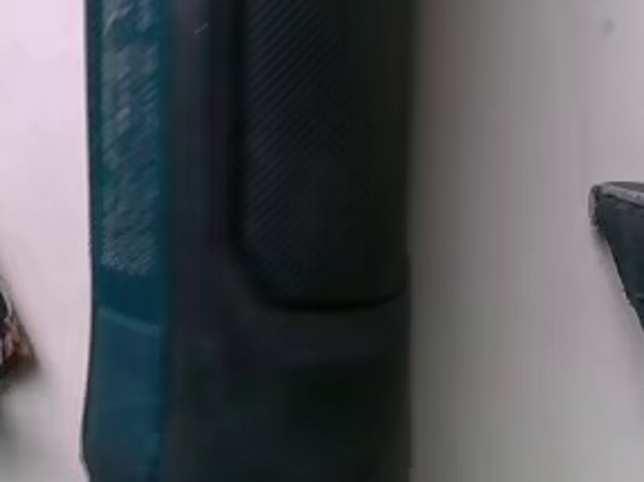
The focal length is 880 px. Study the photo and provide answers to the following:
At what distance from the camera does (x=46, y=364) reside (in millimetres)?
121

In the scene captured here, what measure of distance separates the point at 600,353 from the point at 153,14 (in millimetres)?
63

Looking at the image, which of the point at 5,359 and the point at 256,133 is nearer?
the point at 256,133

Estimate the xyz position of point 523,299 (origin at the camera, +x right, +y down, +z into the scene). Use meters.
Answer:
(0.023, 0.007, 0.104)

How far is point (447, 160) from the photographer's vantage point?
10.5cm

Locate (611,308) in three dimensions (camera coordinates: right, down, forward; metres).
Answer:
(0.032, 0.008, 0.103)

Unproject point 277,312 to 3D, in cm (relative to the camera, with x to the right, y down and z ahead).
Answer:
(-0.4, 0.7, 8.1)

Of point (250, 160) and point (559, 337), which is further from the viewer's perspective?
point (559, 337)

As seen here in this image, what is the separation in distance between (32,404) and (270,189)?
0.06m

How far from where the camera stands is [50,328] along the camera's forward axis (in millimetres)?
120

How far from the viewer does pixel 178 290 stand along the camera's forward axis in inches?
3.14

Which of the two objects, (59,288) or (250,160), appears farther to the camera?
(59,288)

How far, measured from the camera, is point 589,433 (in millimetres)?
104

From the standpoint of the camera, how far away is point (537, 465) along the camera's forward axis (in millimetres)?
106

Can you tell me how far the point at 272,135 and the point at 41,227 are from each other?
0.05 m

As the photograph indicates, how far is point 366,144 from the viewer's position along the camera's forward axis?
0.264ft

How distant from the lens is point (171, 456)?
81 mm

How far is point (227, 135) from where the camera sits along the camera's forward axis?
76 millimetres
